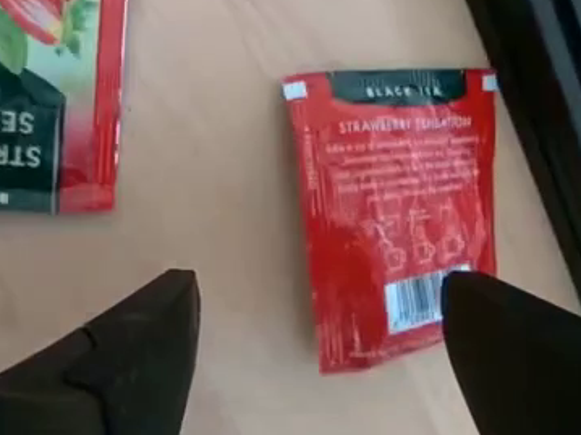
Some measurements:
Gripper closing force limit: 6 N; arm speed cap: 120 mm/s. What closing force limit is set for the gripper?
The gripper's closing force limit is 6 N.
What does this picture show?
It shows a dark two-jawed gripper over a light surface with red tea sachets lying on it.
Straight-line distance, the black frame rail at column 560, row 109 to the surface at column 217, row 180?
3.7in
The surface at column 18, row 152 and the surface at column 322, row 180: which one is nearer to the camera?
the surface at column 18, row 152
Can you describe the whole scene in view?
Two mostly red tea sachets lie on a light, beige surface, one near the middle right and the other cut off at the upper left. The dark jaws of a gripper reach in from the lower left and lower right. A black bar or edge runs down the upper right side.
How far from the camera would you say the black frame rail at column 560, row 109 is?
5.6in
